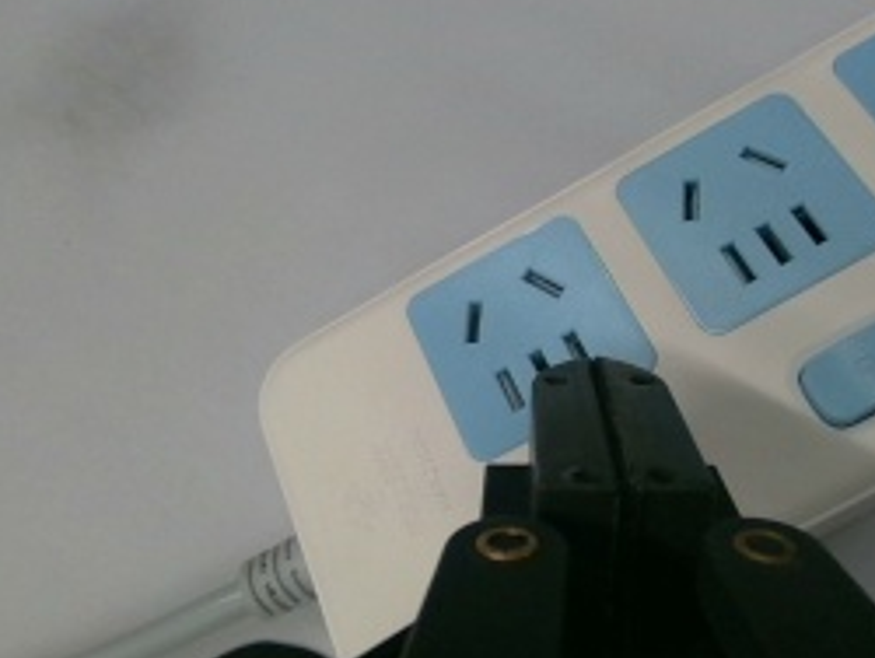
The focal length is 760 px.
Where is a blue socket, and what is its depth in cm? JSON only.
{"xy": [530, 341], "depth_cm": 12.6}
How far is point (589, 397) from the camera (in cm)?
8.9
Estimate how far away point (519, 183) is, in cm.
17.1
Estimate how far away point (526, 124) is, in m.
0.18
